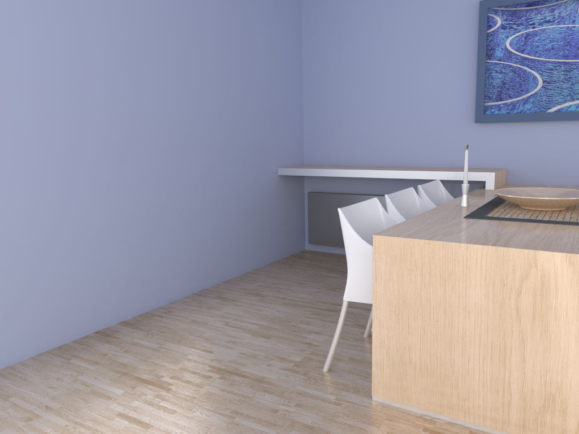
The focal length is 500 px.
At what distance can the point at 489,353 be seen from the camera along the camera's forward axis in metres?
1.85

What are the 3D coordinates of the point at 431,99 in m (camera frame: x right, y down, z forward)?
(1.17, -0.97, 4.13)

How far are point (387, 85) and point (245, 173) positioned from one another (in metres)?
1.44

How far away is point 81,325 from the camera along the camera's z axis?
2.88 m

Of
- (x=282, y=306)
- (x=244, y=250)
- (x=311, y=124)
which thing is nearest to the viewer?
(x=282, y=306)

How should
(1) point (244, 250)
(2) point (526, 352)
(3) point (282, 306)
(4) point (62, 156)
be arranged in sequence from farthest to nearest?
(1) point (244, 250) → (3) point (282, 306) → (4) point (62, 156) → (2) point (526, 352)

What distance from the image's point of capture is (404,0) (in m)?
4.12

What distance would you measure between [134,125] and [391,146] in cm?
224

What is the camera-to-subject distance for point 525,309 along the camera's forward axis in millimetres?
1758

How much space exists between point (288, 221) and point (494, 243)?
2.95 m

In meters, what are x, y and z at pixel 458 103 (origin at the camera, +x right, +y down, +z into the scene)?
(1.35, -0.91, 4.01)

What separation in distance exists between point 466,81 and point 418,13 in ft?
2.27

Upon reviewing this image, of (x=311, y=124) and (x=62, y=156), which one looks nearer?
(x=62, y=156)

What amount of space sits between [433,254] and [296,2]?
11.1 feet

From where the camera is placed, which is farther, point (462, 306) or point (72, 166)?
point (72, 166)

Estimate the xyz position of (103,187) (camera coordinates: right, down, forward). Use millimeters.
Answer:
(-1091, -174, 2936)

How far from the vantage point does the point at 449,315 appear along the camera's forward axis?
6.25 ft

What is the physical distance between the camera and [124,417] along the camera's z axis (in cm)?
204

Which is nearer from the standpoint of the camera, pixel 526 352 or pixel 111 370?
pixel 526 352

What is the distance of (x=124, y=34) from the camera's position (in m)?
2.99

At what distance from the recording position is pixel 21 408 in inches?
83.9

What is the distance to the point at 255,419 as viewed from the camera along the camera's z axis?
2.01 meters

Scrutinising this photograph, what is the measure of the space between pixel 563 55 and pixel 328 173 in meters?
1.91
